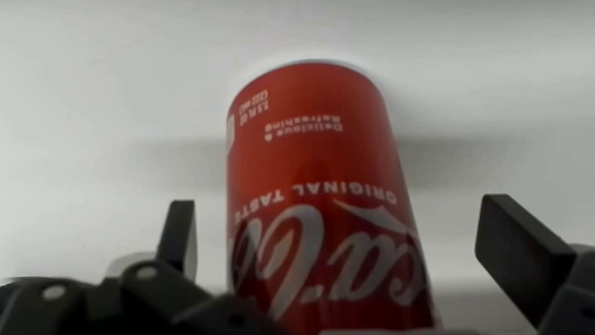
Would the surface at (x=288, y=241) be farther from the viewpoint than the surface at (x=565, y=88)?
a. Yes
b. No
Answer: b. No
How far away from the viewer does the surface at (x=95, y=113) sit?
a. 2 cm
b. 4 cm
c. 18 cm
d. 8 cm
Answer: c. 18 cm
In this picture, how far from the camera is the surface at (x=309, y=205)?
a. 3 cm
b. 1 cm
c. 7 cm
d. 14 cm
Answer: d. 14 cm
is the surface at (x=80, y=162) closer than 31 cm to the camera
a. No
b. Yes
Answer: b. Yes
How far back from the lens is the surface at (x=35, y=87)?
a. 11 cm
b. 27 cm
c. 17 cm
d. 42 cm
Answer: c. 17 cm
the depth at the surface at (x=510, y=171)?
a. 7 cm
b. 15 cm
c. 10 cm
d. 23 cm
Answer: d. 23 cm
